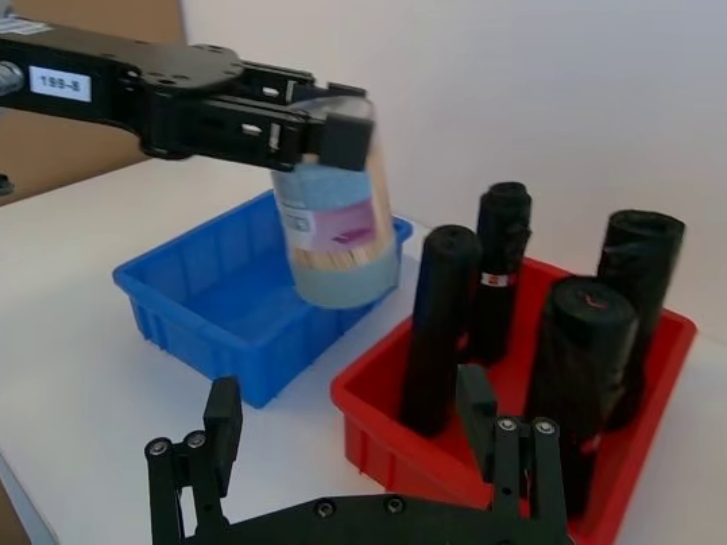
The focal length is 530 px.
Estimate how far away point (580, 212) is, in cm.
53.5
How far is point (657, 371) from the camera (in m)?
0.386
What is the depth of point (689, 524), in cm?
34.0
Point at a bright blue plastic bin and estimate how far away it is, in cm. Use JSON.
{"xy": [213, 298], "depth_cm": 54.6}
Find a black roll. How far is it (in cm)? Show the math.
Position in the image: (451, 248)
Opposite edges: (413, 325), (461, 333)
Size in the image = sqrt((461 - 413)^2 + (333 - 325)^2) = 49 px
Actual size: about 3.1 cm
Depth = focal length * actual size / size in the image = 530 * 3.1 / 49 = 33.5 cm
